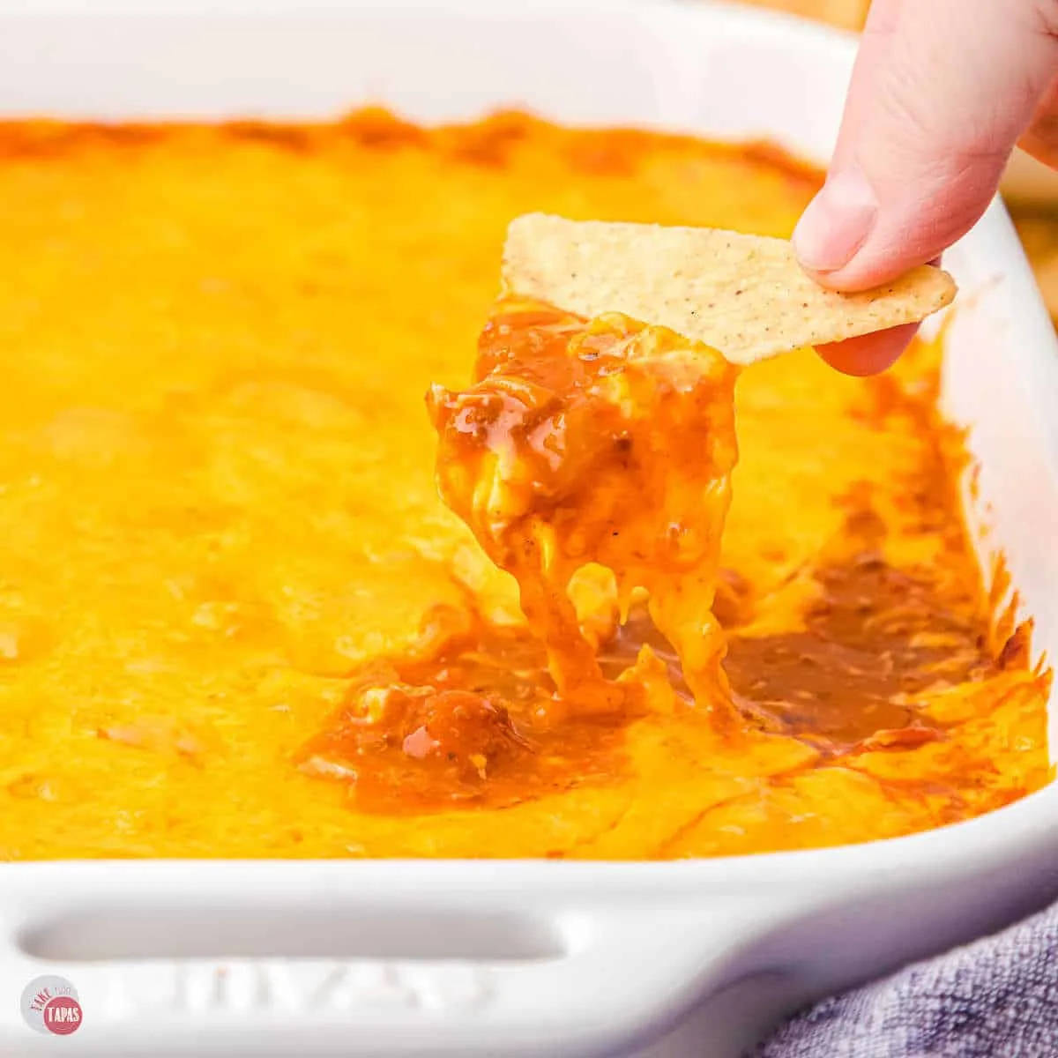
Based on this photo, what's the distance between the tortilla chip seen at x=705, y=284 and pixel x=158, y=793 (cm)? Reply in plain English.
9.7 cm or so.

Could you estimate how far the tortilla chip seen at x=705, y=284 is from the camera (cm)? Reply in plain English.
The tortilla chip seen at x=705, y=284 sits about 31.2 cm away.

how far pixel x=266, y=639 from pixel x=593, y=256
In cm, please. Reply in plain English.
It comes to 6.9 cm.

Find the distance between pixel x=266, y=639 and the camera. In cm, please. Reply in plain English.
Pixel x=266, y=639 sits about 32.3 cm away.

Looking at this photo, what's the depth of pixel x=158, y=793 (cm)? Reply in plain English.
About 29.6 cm.

